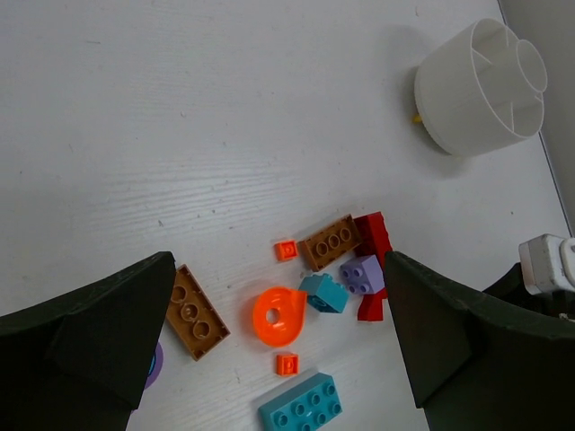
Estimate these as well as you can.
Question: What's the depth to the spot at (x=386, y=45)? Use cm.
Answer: Its depth is about 45.2 cm.

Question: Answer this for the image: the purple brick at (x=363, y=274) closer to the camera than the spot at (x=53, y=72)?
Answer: nope

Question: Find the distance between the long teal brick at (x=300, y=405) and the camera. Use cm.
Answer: About 27.5 cm.

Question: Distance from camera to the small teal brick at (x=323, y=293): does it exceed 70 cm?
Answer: nope

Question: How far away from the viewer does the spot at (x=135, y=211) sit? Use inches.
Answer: About 10.2 in from the camera.

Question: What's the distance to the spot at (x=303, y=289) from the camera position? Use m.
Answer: Roughly 0.311 m.

